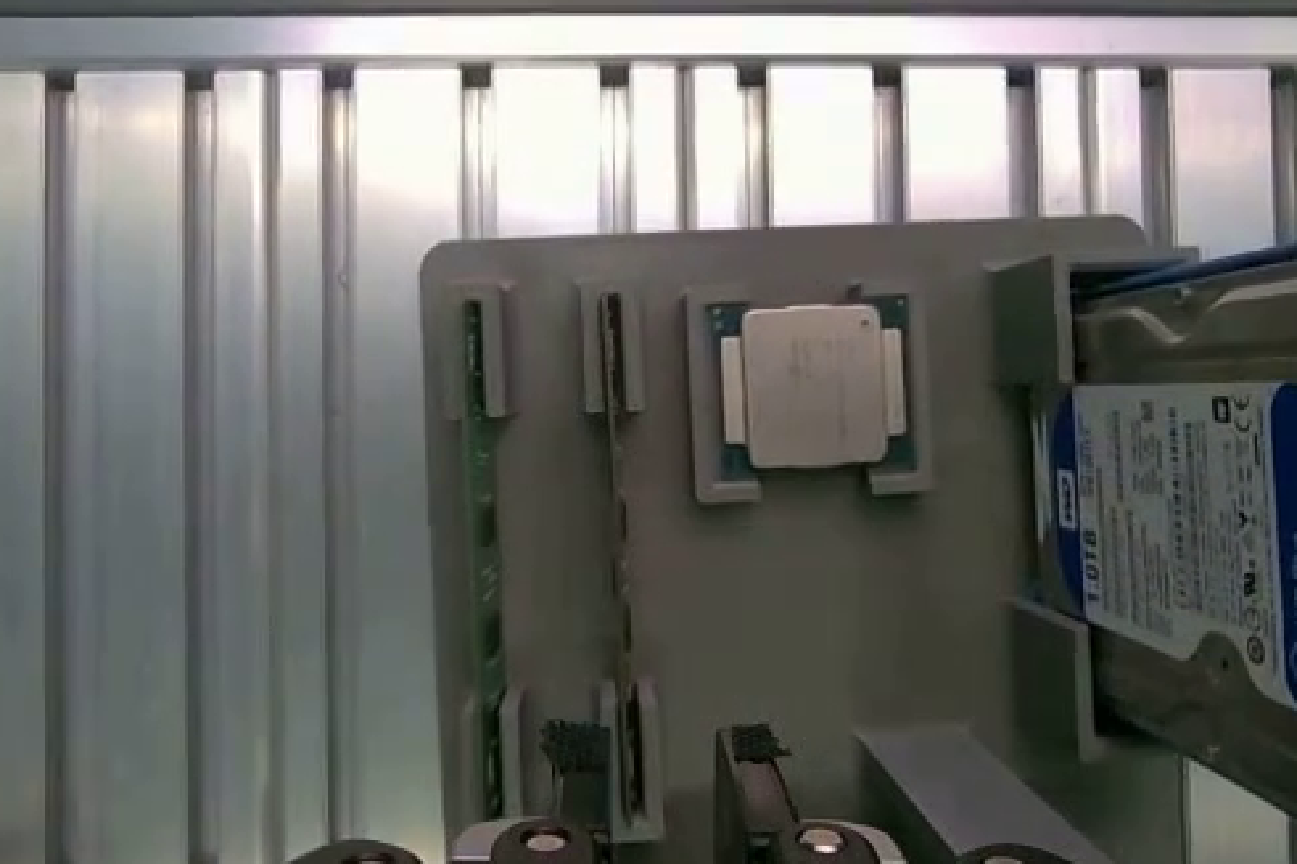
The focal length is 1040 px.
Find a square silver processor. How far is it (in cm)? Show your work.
Position in the image: (812, 363)
Endpoints: (810, 306), (819, 465)
Span in pixels = √((819 − 810)² + (465 − 306)²) = 159 px
Actual span ≈ 4.2 cm
Distance = focal length × actual span / span in pixels = 1040 × 4.2 / 159 = 27.5 cm
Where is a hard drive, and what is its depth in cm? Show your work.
Position in the image: (1253, 500)
Endpoints: (1250, 257), (1250, 788)
Span in pixels = 788 − 257 = 531 px
Actual span ≈ 10.2 cm
Distance = focal length × actual span / span in pixels = 1040 × 10.2 / 531 = 20.0 cm
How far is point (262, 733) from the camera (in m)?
0.29
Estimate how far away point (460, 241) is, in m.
0.29
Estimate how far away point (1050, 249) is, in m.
0.30
